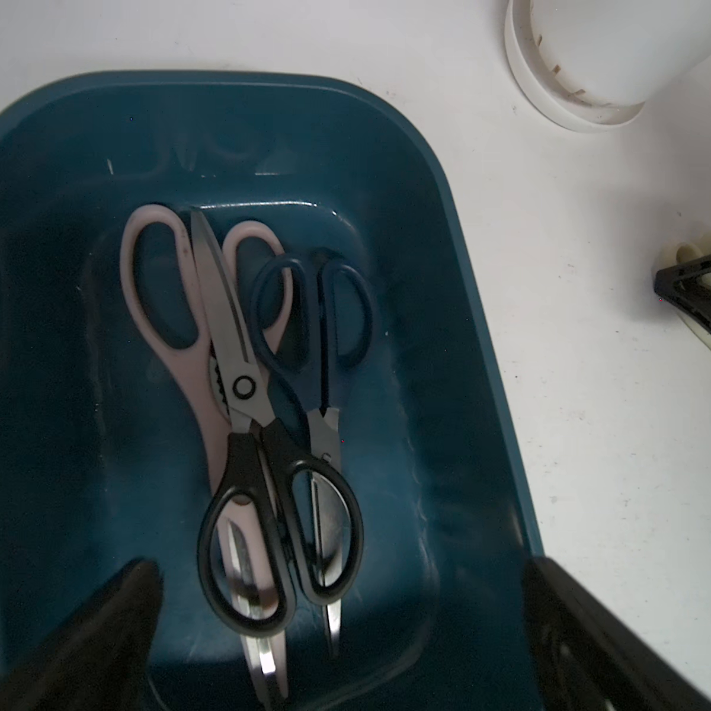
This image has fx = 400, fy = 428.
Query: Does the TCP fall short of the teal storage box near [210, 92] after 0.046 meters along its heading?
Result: yes
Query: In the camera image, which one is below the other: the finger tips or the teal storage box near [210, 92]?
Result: the finger tips
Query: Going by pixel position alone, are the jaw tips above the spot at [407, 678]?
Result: yes
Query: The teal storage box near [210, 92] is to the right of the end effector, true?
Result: no
